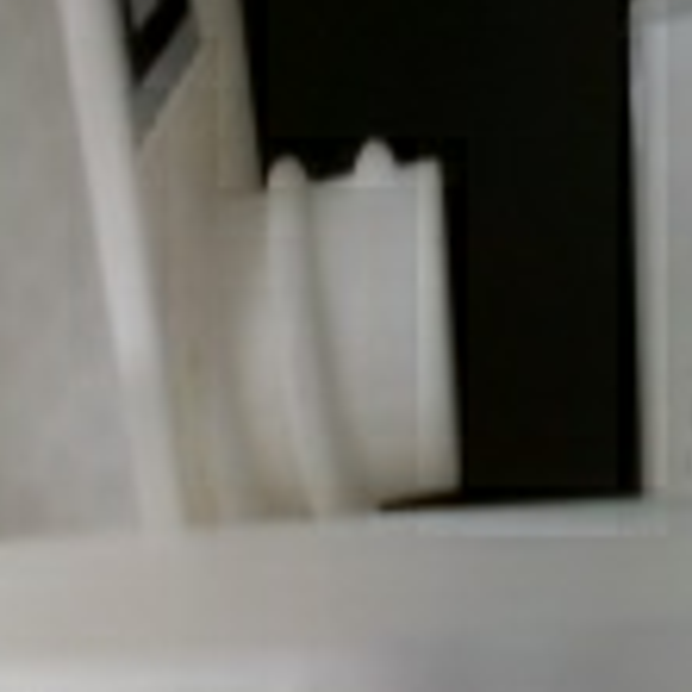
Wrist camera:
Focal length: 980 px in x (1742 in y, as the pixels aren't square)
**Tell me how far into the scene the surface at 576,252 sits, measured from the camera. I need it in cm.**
13.1

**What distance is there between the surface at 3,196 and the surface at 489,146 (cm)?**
6.4

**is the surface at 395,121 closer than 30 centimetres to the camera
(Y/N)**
Y

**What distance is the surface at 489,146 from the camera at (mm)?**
129

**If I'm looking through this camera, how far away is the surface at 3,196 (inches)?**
5.4

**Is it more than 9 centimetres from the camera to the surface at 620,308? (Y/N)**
Y

